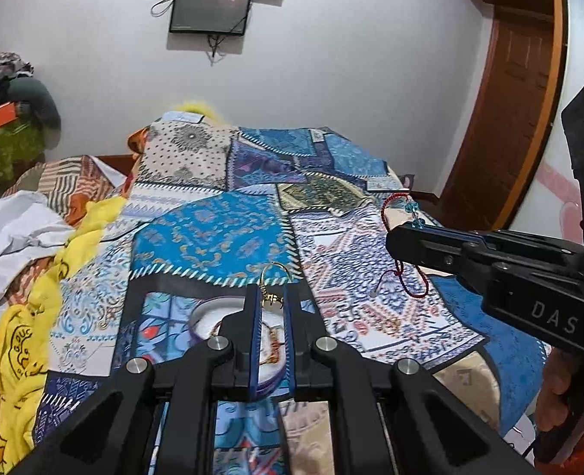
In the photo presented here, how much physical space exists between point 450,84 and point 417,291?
81.58 inches

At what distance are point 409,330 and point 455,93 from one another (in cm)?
218.3

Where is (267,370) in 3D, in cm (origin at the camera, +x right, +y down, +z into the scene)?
(-1.9, 11.1, 20.1)

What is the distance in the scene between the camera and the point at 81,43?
30.87 inches

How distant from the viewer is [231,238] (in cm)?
36.2

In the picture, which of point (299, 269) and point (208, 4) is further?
point (208, 4)

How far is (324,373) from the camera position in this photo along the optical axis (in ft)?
0.235

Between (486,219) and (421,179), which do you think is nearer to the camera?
(486,219)

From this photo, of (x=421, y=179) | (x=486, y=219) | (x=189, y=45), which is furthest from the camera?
(x=421, y=179)

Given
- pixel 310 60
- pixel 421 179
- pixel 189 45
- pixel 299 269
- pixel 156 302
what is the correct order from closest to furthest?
pixel 156 302, pixel 299 269, pixel 189 45, pixel 310 60, pixel 421 179

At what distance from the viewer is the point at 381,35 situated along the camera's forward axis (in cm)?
123.2

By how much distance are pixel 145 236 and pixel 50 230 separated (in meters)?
0.449

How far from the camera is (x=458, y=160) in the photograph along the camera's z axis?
188.2 centimetres

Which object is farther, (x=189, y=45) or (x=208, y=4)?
(x=189, y=45)

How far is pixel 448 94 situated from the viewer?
1.593 meters

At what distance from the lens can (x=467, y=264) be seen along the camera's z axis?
0.092 m

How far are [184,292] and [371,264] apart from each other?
221 millimetres

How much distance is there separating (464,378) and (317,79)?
158.1cm

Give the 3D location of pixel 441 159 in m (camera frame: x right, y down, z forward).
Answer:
(1.318, -0.659, 1.983)

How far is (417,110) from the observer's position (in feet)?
5.363

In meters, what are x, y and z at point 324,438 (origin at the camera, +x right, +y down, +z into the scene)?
(0.026, 0.148, 0.153)

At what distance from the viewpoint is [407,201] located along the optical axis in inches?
27.80

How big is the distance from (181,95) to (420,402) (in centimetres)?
155.4
